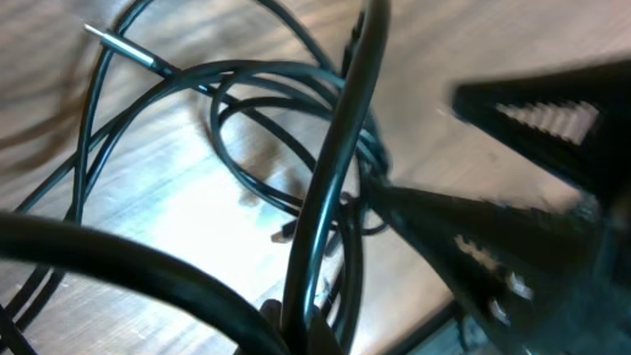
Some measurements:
Estimate how far from the lens pixel <261, 176> is. A rough figure will do. Tell me briefly. Somewhere near 0.25 m.
Depth of pixel <137, 104> from the viewer? A rough figure will do. Tell me briefly. Approximately 0.19 m.
How far is pixel <117, 294> located from pixel <147, 71>? A rough figure will do. Tell me briefly. That's roughly 0.13 m.
Report the depth value at pixel <537, 20>. A rough figure will do. Tell me briefly. It's roughly 0.31 m from the lens.
From the camera, how far is pixel <262, 328>? A rough figure will do. Tell me briefly. Estimated at 0.06 m.
What's the length of the vector from pixel <262, 328> to pixel <436, 54>? A rough figure will do. Tell me briefly. 0.25 m or so.
Can you tell if pixel <147, 71> is closer to the camera than pixel <117, 294>? Yes
